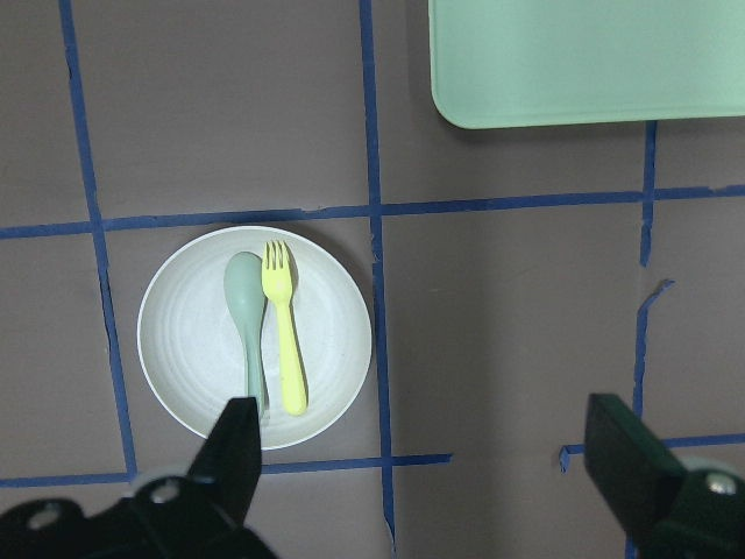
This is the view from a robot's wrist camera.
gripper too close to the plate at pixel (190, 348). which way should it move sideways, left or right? right
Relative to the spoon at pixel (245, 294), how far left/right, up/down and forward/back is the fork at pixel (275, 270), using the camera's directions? right 1.1 inches, up 0.8 inches and back 0.2 inches
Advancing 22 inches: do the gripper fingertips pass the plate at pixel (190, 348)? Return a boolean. true
